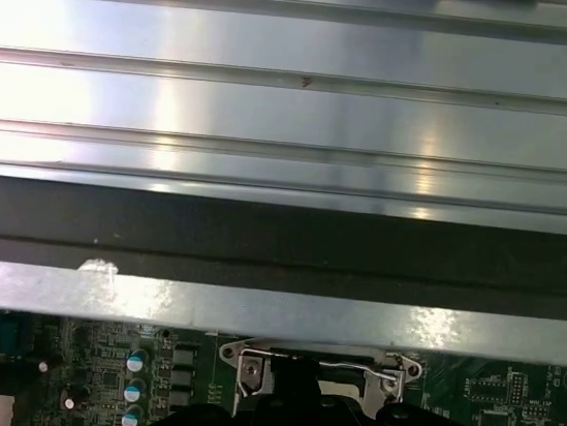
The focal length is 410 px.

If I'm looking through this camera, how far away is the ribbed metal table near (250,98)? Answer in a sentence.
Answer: The distance between the lens and the ribbed metal table near (250,98) is 232mm.
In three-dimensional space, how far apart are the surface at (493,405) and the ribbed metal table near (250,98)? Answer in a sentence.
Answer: The surface at (493,405) and the ribbed metal table near (250,98) sit about 210mm from each other.
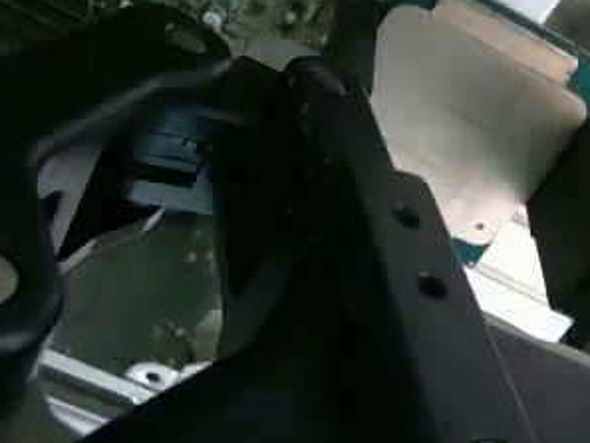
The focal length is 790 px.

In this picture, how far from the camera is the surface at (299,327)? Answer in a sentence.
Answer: The surface at (299,327) has a depth from the camera of 80mm.
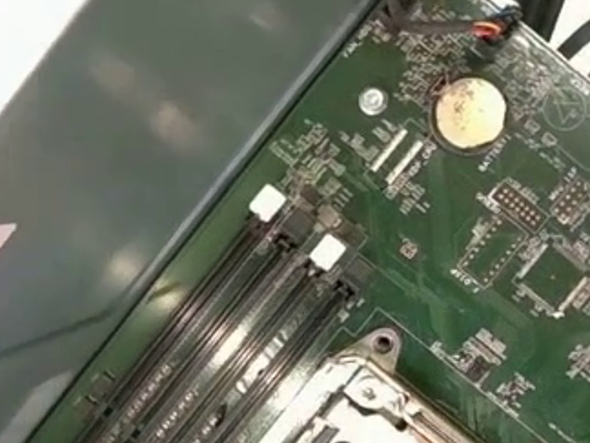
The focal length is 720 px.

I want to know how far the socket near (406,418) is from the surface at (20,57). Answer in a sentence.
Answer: The segment joining the socket near (406,418) and the surface at (20,57) has a length of 166mm.
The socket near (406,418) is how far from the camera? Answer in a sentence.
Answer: Seen from the camera, the socket near (406,418) lies at a depth of 204mm.
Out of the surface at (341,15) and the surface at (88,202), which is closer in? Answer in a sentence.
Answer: For the surface at (341,15) versus the surface at (88,202), closer to the camera is the surface at (88,202).
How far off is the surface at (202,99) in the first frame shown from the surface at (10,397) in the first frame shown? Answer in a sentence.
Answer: In the real scene, the surface at (10,397) in the first frame shown and the surface at (202,99) in the first frame shown are separated by 173mm, point to point.
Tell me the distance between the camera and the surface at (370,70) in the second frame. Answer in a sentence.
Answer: The z-distance from the camera to the surface at (370,70) in the second frame is 123mm.
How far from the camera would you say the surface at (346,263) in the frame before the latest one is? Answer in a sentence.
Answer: The estimated depth of the surface at (346,263) in the frame before the latest one from the camera is 82mm.
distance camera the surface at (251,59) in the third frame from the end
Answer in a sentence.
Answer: From the lens, the surface at (251,59) in the third frame from the end is about 231mm away.
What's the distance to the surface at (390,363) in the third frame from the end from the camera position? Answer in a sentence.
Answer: The z-distance from the camera to the surface at (390,363) in the third frame from the end is 206mm.
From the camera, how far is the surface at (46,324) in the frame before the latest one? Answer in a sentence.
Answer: The surface at (46,324) in the frame before the latest one appears at a camera distance of 66mm.
